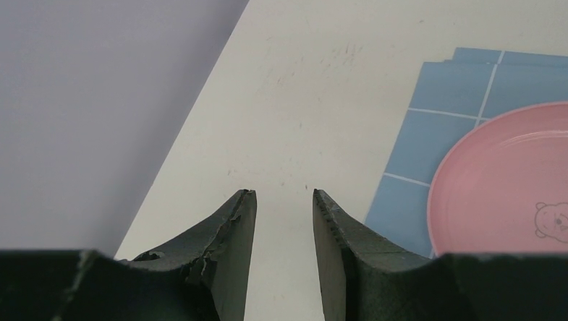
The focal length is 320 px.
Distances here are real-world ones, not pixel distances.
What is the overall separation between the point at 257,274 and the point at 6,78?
1.434 ft

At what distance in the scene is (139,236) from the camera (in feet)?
1.783

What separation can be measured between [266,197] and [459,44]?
1.005ft

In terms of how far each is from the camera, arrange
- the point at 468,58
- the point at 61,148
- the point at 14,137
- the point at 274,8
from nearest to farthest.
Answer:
the point at 468,58 → the point at 14,137 → the point at 61,148 → the point at 274,8

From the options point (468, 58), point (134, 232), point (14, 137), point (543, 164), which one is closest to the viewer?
point (543, 164)

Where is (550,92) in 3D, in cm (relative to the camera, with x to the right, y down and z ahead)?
(25.6, -6.6, 29.5)

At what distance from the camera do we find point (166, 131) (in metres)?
0.642

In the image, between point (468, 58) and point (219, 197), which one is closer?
point (468, 58)

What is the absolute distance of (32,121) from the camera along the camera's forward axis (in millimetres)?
465

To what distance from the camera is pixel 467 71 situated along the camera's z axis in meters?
0.348

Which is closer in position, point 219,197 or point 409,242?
point 409,242

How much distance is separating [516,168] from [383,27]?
0.260 meters

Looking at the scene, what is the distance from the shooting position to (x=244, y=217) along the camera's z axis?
4.51 inches

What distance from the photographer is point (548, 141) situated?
0.280 meters

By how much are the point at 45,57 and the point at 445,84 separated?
1.807 ft

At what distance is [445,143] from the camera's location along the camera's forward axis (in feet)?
1.090

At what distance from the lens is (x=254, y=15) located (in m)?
0.622

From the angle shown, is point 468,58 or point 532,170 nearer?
point 532,170

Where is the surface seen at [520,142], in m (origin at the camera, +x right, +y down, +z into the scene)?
(0.222, -0.017, 0.290)

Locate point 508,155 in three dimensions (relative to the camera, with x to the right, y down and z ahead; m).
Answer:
(0.211, -0.005, 0.291)

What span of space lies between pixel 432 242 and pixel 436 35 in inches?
10.21

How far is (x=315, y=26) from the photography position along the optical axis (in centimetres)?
51.5

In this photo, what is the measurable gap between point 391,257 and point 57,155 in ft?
1.903
